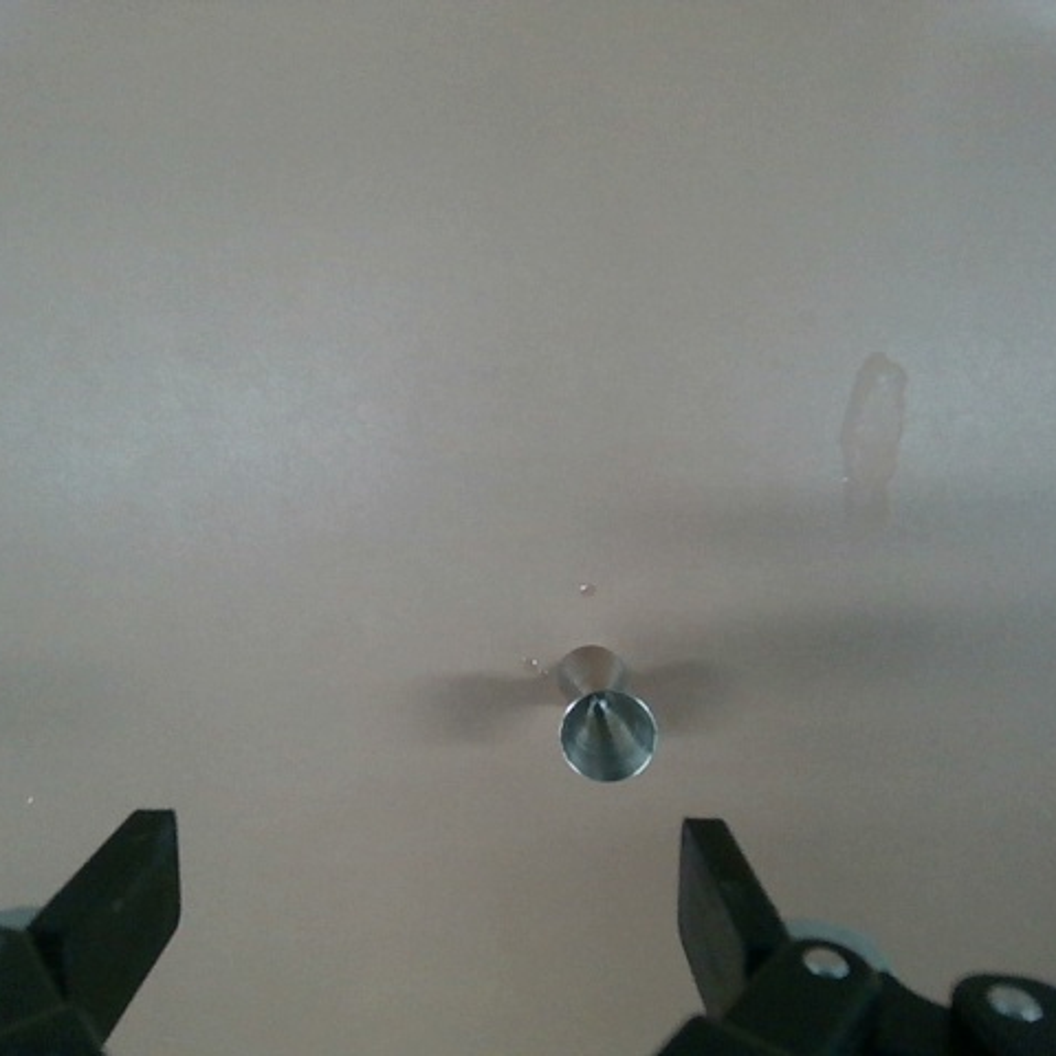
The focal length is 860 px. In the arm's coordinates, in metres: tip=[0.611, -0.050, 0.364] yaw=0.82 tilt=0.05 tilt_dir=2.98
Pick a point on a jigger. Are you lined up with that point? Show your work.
Jigger: at (608, 733)
Where the gripper would land: (487, 610)
Gap right in the picture: about 0.063 m
Gap up in the picture: about -0.050 m
Picture right, in the arm's axes = (cos(yaw), sin(yaw)) = (cos(0.82), sin(0.82)) = (0.682, 0.731)
Picture up, in the arm's axes = (-sin(yaw), cos(yaw)) = (-0.731, 0.682)
Move = gap right * picture right + gap up * picture up = 0.063 * (0.682, 0.731) + (-0.050) * (-0.731, 0.682) = (0.080, 0.012) m
Goal = tip + move = (0.611, -0.050) + (0.080, 0.012) = (0.691, -0.038) m
Distance to move = sqrt(0.080^2 + 0.012^2) = 0.081 m
Lined up (within 0.02 m)? 0.081 >= 0.02, so no
